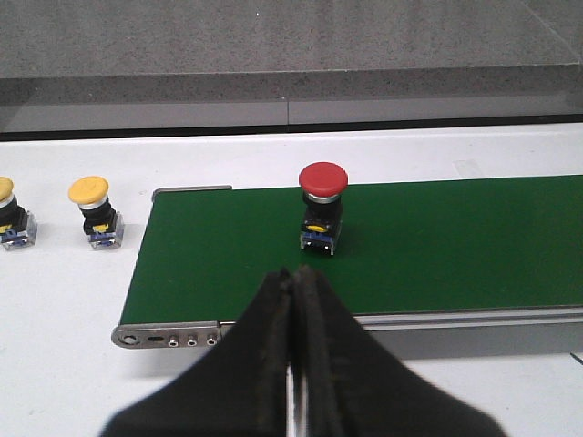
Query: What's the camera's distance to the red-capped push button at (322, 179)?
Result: Around 348 mm.
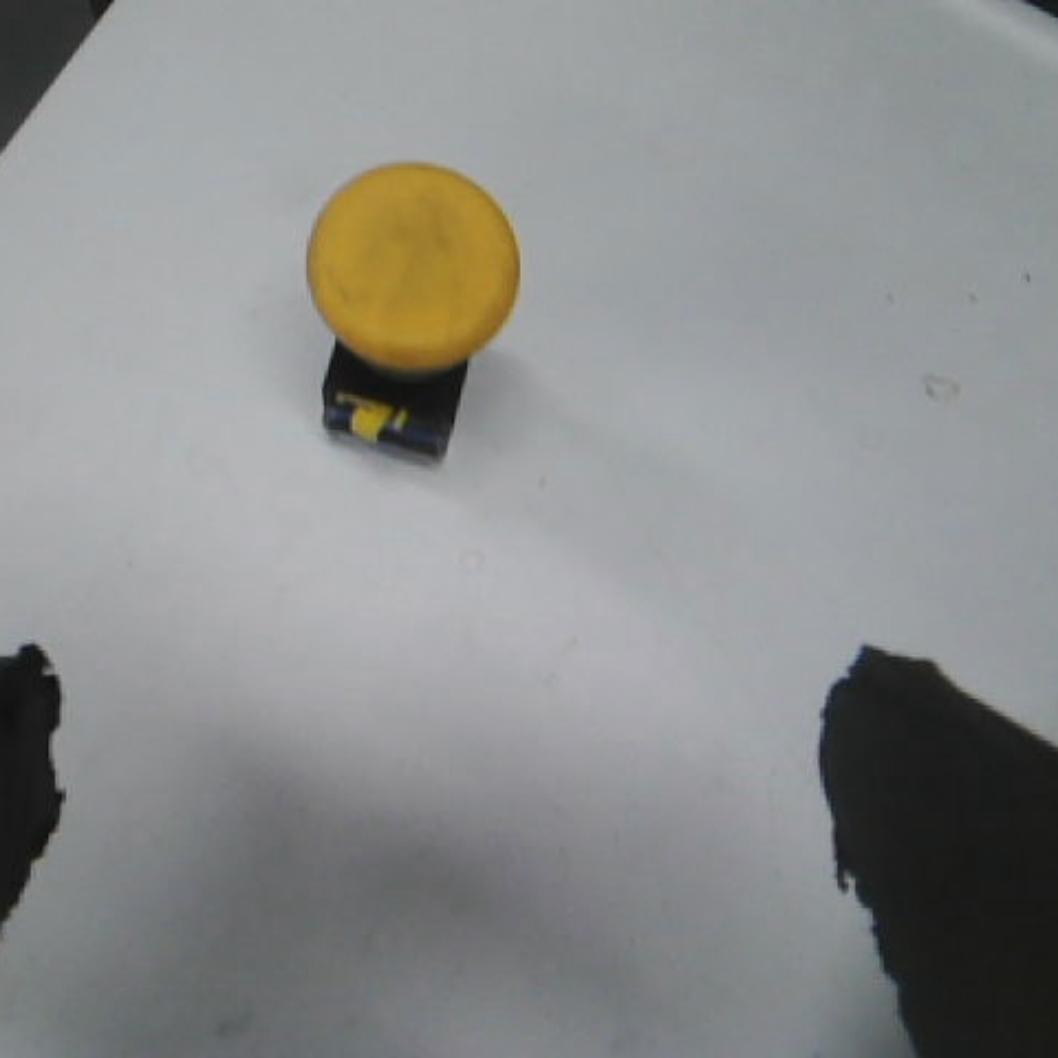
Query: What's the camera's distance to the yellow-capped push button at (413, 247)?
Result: Around 192 mm.
